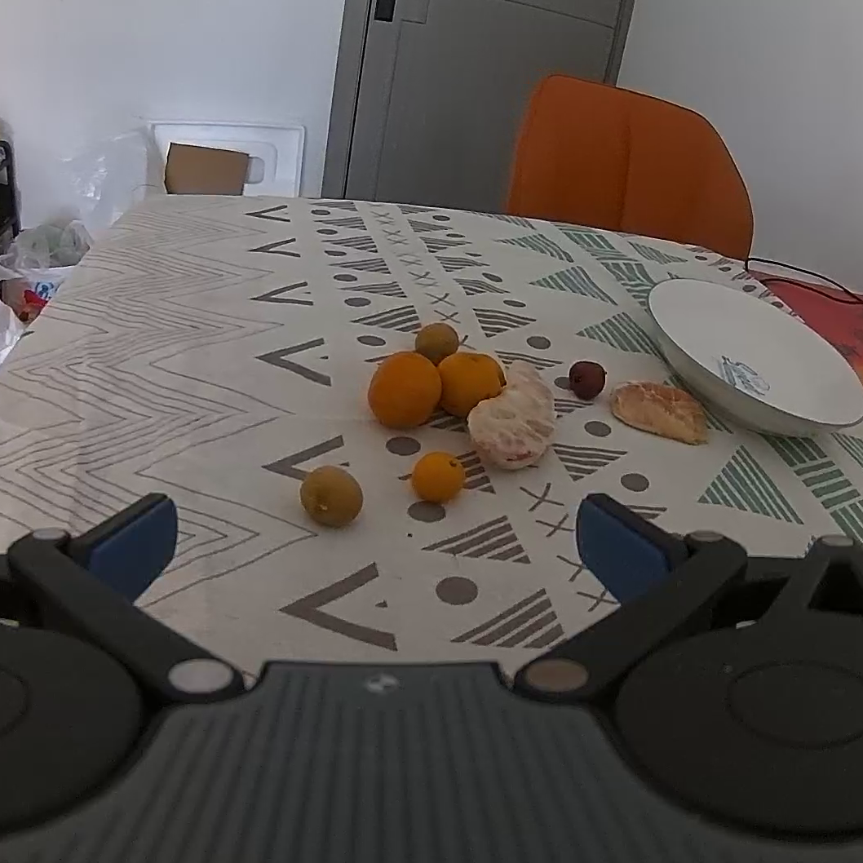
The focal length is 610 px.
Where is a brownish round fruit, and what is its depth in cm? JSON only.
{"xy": [331, 497], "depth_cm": 25.7}
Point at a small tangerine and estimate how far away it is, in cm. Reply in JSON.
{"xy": [437, 477], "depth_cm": 28.0}
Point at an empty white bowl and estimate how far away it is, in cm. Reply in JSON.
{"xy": [786, 414], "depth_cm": 33.0}
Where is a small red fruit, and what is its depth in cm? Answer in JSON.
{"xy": [586, 379], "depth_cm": 37.5}
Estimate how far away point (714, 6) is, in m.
1.22
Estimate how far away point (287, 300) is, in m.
0.42
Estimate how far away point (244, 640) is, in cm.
20.6
